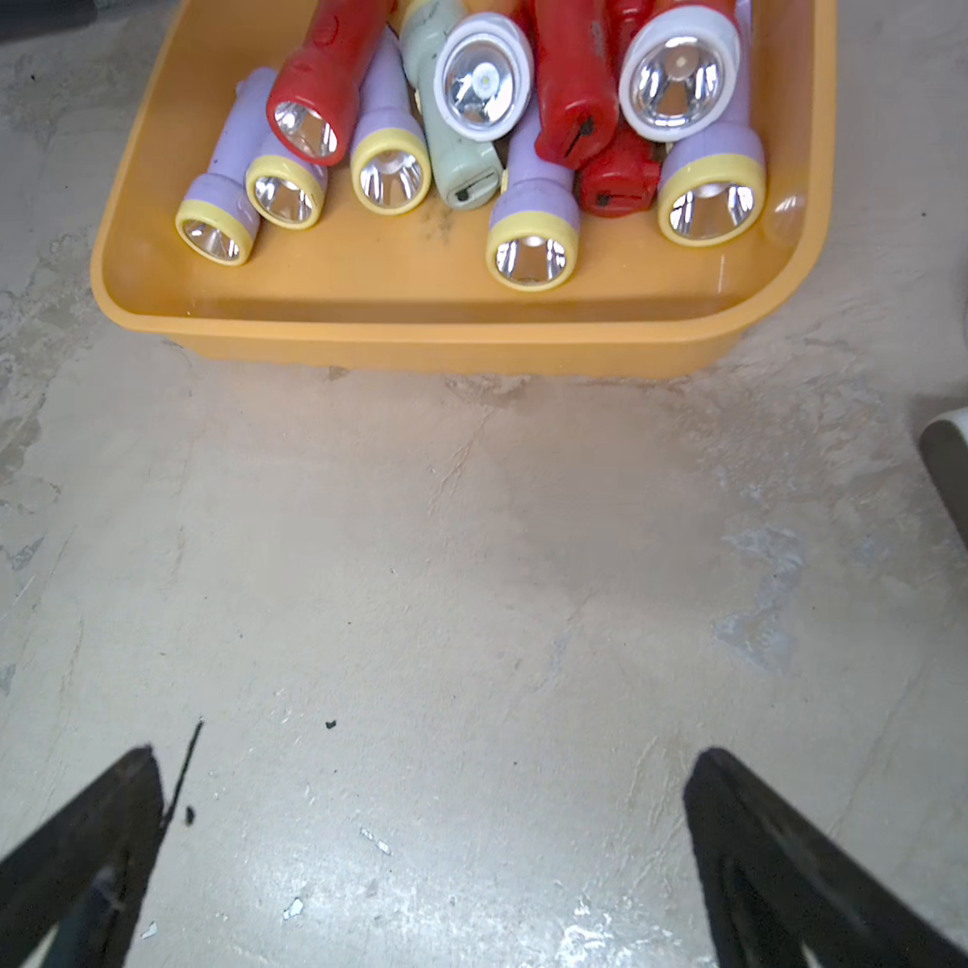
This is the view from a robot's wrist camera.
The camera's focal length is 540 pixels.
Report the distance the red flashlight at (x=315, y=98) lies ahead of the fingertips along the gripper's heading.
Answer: The red flashlight at (x=315, y=98): 27.8 cm.
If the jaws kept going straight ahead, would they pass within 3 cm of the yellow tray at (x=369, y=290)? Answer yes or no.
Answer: No.
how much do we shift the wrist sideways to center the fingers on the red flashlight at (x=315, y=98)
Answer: Should be 6.2 cm to the left.
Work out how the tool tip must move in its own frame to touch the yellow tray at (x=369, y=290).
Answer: Move 3.8 cm to the left, 3.6 cm up and 28.3 cm forward.
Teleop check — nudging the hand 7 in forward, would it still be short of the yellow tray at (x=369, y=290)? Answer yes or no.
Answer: Yes.
